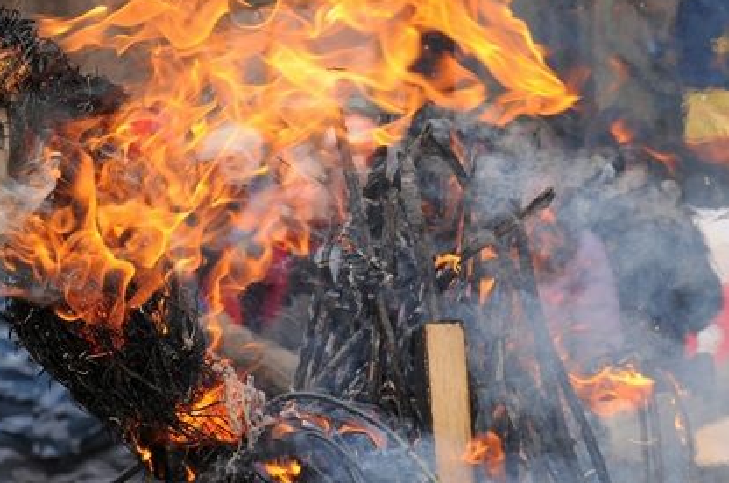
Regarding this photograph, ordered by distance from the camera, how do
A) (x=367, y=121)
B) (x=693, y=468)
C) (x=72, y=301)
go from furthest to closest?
(x=693, y=468) → (x=367, y=121) → (x=72, y=301)

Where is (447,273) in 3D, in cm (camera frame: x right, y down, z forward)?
(15, 6, 701)

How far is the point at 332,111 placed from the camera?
716 centimetres

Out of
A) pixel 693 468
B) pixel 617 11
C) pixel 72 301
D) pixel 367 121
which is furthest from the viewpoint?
pixel 617 11

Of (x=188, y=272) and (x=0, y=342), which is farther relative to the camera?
(x=0, y=342)

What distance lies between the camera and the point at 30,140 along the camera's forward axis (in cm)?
648

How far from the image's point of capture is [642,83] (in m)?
14.1

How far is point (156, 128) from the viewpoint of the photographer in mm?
6859

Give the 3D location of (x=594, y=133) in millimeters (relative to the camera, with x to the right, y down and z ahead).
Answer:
(688, -322, 11808)

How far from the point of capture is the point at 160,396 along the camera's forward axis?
6.60 metres

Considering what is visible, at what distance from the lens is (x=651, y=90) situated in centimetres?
1416

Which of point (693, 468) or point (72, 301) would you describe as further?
point (693, 468)

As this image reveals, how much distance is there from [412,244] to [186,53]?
0.59m

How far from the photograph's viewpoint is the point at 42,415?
12.0m

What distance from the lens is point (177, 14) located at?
7.33 metres

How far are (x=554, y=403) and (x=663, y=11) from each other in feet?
22.2

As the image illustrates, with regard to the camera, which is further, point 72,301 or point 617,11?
point 617,11

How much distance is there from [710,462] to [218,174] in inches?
189

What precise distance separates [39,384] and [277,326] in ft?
8.08

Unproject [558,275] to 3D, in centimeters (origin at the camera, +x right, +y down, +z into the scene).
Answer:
(44, 8, 899)

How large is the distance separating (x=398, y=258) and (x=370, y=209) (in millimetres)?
151

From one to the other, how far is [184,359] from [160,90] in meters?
0.71

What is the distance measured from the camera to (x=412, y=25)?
735 cm
